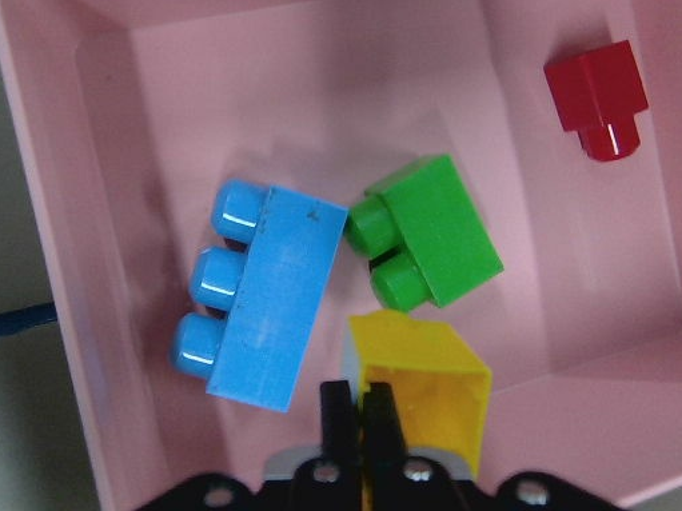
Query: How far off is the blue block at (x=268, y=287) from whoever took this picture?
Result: In camera coordinates, the blue block at (x=268, y=287) has a depth of 27.3 centimetres.
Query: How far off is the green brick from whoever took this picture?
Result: In camera coordinates, the green brick has a depth of 28.6 centimetres.
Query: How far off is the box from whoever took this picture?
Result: In camera coordinates, the box has a depth of 31.2 centimetres.
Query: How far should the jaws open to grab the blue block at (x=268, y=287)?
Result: The blue block at (x=268, y=287) measures 5.8 centimetres across.
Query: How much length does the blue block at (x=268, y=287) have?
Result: The true length of the blue block at (x=268, y=287), not its pixel size, is 9.4 centimetres.
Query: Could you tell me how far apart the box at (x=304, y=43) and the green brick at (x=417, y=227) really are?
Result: Between the box at (x=304, y=43) and the green brick at (x=417, y=227), the distance is 10.8 centimetres.
